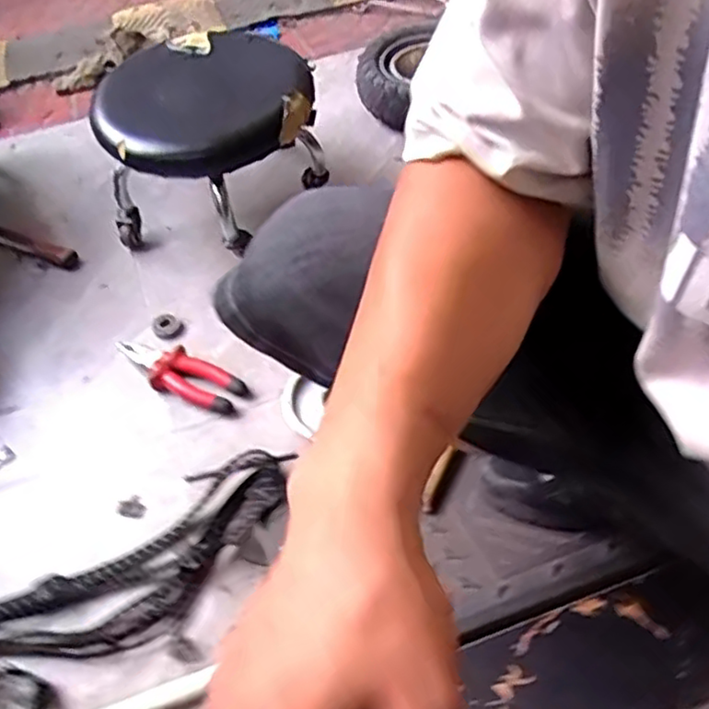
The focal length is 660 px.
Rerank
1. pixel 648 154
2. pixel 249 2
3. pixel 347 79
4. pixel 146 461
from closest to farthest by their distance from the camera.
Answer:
pixel 648 154 → pixel 146 461 → pixel 347 79 → pixel 249 2

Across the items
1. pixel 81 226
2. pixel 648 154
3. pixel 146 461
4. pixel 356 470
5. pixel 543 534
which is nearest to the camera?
pixel 356 470

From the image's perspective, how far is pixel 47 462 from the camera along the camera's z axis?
32.74 inches

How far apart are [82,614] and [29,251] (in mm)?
642

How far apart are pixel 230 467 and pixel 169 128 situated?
1.566 feet

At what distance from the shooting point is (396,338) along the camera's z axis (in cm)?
29.6

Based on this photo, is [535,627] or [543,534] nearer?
[535,627]

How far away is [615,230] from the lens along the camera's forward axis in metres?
0.330

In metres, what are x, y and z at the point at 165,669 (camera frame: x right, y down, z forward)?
(-0.192, 0.320, 0.657)

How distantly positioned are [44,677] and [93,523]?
171 millimetres

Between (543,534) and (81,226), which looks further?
(81,226)

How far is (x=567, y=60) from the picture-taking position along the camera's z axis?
0.923 ft

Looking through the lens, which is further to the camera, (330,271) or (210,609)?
(210,609)

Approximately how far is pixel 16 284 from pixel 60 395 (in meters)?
0.254

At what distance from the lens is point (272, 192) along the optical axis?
1073mm

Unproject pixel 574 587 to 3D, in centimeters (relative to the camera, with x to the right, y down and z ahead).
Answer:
(20.6, 21.9, 61.1)

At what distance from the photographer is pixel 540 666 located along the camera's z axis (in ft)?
1.871

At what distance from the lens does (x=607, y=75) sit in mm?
268

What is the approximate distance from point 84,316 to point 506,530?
682mm

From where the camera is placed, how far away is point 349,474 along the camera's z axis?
0.836 ft

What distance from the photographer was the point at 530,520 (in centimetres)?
67.5

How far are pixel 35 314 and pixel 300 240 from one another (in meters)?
0.707

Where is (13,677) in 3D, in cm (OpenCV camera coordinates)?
(-33.9, 32.1, 64.5)
